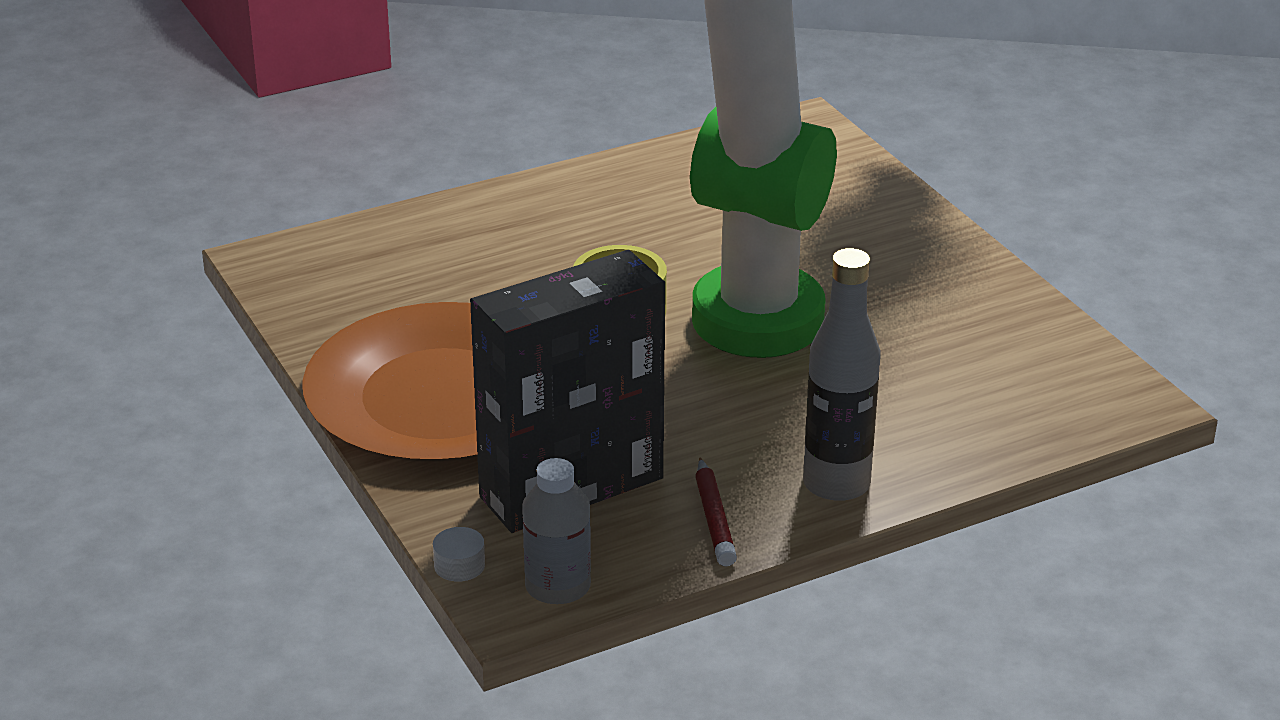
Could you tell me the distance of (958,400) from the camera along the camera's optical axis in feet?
6.944

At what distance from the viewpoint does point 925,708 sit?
117.32 inches

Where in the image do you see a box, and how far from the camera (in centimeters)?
(570, 381), 189.9 centimeters

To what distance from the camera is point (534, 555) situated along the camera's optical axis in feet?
6.087

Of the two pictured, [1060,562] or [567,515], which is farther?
[1060,562]

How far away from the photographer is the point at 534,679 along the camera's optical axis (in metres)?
3.023

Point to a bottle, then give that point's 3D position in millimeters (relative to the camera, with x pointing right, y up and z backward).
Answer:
(842,387), at (171, -23, -1924)

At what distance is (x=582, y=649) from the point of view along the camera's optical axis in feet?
6.097

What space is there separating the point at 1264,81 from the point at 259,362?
2.066m

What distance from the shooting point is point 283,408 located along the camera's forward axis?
3529 millimetres

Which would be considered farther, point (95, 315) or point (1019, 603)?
point (95, 315)

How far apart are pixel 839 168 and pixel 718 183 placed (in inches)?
16.00

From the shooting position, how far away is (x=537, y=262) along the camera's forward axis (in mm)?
2314

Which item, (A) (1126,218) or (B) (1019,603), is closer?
(B) (1019,603)

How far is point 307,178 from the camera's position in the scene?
4116 mm

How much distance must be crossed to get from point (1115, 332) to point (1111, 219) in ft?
1.186

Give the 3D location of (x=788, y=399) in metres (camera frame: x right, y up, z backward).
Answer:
(0.138, -0.037, -2.117)

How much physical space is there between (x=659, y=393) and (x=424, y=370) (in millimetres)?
289

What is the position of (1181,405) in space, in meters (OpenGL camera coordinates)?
(0.502, -0.042, -2.111)
